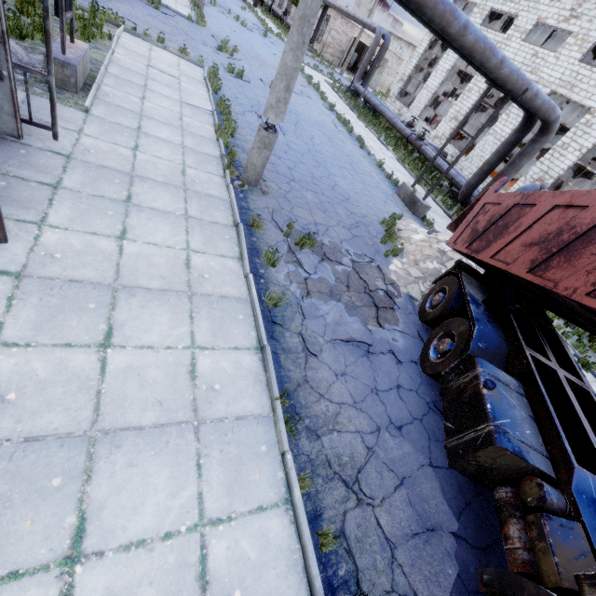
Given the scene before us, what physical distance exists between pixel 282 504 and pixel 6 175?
6.11 meters

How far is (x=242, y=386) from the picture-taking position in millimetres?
4051

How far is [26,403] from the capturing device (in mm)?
2904

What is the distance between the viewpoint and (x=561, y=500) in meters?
3.22

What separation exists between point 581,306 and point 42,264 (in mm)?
6971

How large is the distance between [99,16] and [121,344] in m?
13.7

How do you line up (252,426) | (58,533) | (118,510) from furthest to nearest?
(252,426) > (118,510) > (58,533)

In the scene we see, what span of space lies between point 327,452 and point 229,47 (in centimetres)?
2056

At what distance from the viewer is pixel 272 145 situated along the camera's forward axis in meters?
7.23

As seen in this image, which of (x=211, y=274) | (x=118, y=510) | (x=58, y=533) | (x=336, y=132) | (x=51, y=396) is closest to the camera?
(x=58, y=533)

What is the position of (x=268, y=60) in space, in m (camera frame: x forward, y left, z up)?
(21.23, 2.09, 16.89)

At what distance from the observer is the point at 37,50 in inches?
293

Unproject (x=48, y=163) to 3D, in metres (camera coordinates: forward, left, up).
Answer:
(5.11, 4.27, 2.31)

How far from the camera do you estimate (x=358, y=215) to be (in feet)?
32.5

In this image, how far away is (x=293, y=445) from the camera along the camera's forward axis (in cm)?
384

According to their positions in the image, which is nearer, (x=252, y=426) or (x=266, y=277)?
(x=252, y=426)

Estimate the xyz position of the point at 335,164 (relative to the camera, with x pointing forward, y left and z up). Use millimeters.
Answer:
(12484, -1580, 5598)

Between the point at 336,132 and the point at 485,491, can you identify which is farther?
the point at 336,132

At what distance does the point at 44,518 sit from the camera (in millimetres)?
2477

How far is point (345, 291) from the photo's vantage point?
6.68 metres

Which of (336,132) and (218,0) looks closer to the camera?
(336,132)

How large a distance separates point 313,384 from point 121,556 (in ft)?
9.32

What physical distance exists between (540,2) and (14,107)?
28670 mm
